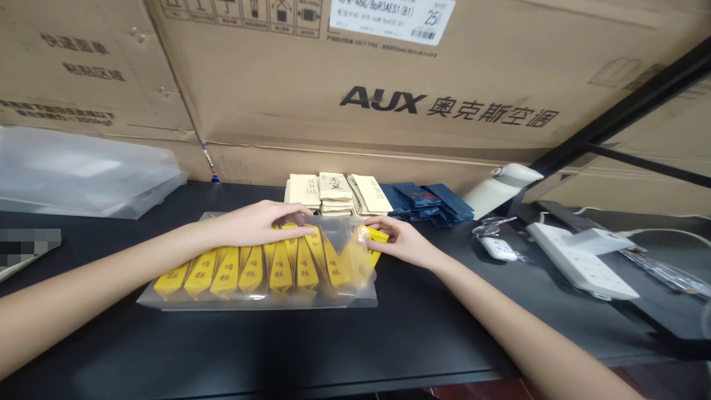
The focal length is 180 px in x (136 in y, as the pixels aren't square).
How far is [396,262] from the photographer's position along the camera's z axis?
29.2cm

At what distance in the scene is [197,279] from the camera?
172 mm

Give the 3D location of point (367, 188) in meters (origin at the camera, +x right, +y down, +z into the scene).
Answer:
(0.022, -0.031, 0.373)

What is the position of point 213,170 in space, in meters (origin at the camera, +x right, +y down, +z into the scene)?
(-0.308, -0.083, 0.354)

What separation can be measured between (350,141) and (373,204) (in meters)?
0.168

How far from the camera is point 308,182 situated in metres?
0.361

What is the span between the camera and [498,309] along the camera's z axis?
0.241m

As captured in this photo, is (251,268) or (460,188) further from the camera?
(460,188)

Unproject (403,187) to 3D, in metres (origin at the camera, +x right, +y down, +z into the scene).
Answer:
(0.106, -0.036, 0.437)

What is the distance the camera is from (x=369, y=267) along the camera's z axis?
0.241m

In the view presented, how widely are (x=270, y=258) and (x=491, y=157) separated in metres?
0.508

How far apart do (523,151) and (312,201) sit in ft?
1.538

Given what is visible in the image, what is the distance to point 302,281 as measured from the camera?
0.199 m

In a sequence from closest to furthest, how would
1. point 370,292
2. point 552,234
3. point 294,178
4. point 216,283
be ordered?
1. point 216,283
2. point 370,292
3. point 294,178
4. point 552,234

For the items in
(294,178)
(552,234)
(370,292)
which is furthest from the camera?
(552,234)

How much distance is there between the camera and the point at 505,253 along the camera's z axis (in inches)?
15.33

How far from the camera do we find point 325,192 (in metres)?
0.306

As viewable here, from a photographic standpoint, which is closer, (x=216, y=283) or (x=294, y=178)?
(x=216, y=283)

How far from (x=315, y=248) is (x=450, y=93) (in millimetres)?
367

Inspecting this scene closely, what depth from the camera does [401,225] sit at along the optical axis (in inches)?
11.95

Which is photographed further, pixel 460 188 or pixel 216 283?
pixel 460 188

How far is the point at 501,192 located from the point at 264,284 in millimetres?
476

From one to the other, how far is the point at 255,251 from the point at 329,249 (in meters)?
0.095
